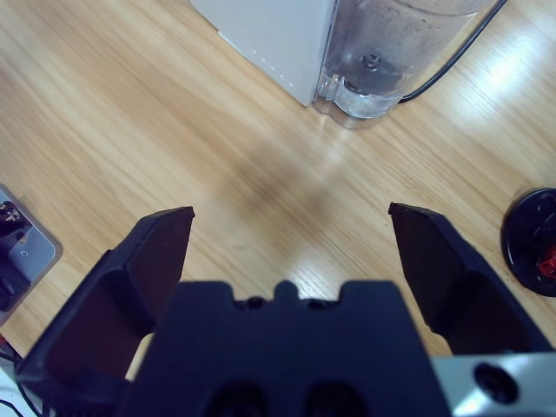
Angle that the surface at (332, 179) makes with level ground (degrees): 0
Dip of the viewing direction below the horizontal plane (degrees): 83
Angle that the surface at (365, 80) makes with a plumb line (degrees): 3
